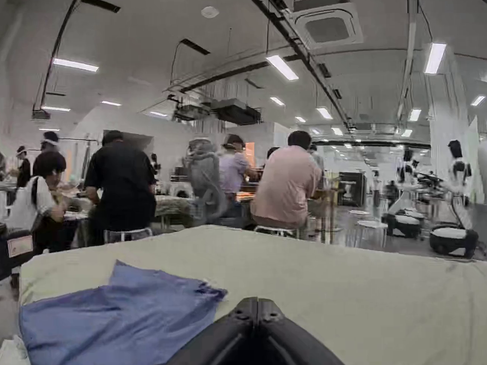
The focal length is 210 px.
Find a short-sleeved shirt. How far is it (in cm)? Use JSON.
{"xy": [232, 164], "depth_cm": 196.3}
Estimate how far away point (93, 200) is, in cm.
117.2
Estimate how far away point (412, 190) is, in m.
2.988
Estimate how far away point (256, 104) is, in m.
7.345
